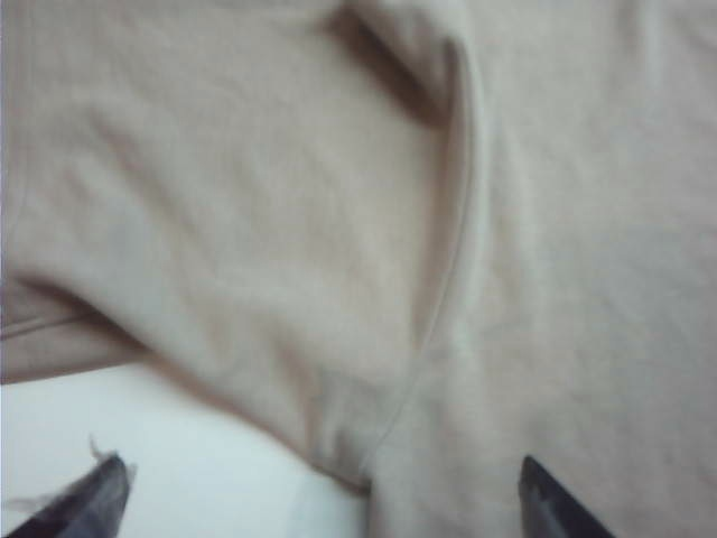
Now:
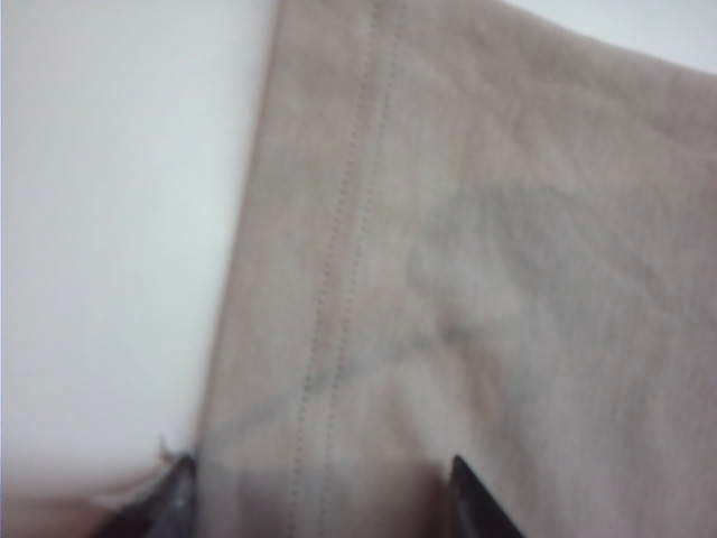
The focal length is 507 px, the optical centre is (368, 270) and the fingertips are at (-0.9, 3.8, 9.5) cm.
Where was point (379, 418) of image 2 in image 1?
[59, 180]
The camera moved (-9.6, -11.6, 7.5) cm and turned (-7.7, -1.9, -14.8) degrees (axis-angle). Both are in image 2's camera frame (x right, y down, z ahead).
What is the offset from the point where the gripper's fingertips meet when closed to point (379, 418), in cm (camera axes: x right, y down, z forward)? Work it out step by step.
In image 1: (59, 180)
Lens distortion: small
With the camera's turn undone = (59, 180) rotated by (7.7, 1.9, 14.8) degrees = (111, 34)
Disparity in y = 34 − 418 = -384 px
Pixels from centre = 34 − 270 = -236 px
Depth = (focal length × move down − pixels from centre × move ahead) / disparity = (507 × (-11.6) − (-236) × 7.5) / (-384) = (-5881.2 − (-1770)) / (-384) = -4111.2 / (-384) = 10.7 cm
Right of the camera = (x − centre x) × depth / focal length = (379 − 368) × 10.7 / 507 = 0.2 cm
Down from the camera = (y − centre y) × depth / focal length = (418 − 270) × 10.7 / 507 = 3.1 cm
Offset = (right, down, depth) − fingertips = (0.2, 3.1, 10.7) − (-0.9, 3.8, 9.5) = (1.1, -0.7, 1.2) cm
Would closing now pinch that exact spot? maybe
